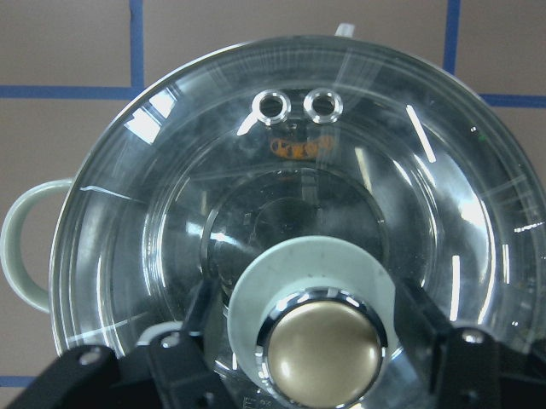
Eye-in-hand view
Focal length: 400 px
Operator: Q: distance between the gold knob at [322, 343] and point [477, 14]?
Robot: 294 mm.
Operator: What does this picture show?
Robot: It shows a close view from above of a glass pot lid with black gripper fingers around its knob.
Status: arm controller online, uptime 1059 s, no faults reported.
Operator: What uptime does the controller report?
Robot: The controller reports an uptime of 1059 s.
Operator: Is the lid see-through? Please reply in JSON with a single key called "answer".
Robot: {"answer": "yes"}
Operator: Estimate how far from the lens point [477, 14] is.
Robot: 306 mm.
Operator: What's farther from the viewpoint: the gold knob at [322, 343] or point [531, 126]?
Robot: Point [531, 126].
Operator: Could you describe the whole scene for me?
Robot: A round, clear glass lid with a knob on top sits over a pot on a brownish tiled surface with blue lines between the tiles. A pale handle sticks out on the left, and black gripper fingers reach in from the bottom of the view on either side of the knob.
